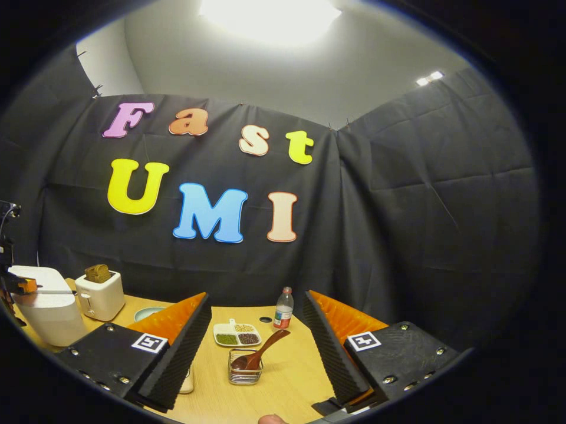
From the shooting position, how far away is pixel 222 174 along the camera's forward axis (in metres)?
0.98

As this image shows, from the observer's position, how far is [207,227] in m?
0.90

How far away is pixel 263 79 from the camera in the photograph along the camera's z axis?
171.6 cm

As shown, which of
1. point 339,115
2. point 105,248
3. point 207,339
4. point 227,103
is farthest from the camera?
point 339,115

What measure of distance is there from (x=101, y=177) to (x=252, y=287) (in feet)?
3.58

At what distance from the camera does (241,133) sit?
1.07 metres

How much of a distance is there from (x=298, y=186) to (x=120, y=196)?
3.381 ft

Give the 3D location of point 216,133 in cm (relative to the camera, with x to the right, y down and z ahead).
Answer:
(-38.1, -53.4, 98.7)

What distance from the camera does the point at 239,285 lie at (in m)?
0.92

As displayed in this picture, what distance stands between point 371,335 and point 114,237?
3.541ft

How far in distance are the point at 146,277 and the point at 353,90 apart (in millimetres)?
2775

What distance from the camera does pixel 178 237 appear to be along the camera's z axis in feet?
2.73

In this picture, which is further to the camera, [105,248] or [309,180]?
[309,180]

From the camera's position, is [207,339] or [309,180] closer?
[207,339]

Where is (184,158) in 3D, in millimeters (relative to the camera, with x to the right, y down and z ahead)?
(-523, -336, 888)

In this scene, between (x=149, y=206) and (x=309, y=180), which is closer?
(x=149, y=206)

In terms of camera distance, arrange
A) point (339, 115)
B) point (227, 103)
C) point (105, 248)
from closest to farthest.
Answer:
point (105, 248) < point (227, 103) < point (339, 115)

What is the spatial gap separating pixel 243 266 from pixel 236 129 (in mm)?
923

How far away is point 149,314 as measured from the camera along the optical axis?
49.6cm

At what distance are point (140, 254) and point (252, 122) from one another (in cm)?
112.2

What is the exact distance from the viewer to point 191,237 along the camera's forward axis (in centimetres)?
86.0

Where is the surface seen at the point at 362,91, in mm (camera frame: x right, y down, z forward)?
(1033, -1642, 1717)

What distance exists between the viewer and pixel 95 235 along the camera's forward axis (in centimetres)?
60.8
